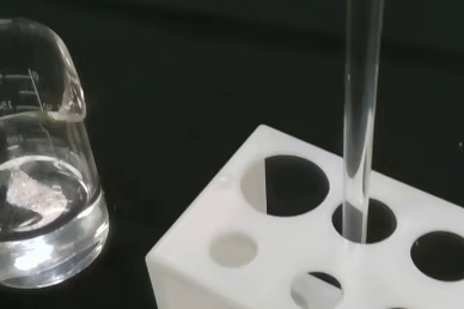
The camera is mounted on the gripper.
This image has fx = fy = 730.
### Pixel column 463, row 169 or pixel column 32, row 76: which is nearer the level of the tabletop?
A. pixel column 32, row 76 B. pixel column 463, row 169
B

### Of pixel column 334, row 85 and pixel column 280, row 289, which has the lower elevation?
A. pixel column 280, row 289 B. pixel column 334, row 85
B

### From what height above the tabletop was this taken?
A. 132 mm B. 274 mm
B

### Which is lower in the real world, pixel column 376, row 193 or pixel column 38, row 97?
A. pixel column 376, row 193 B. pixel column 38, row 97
B

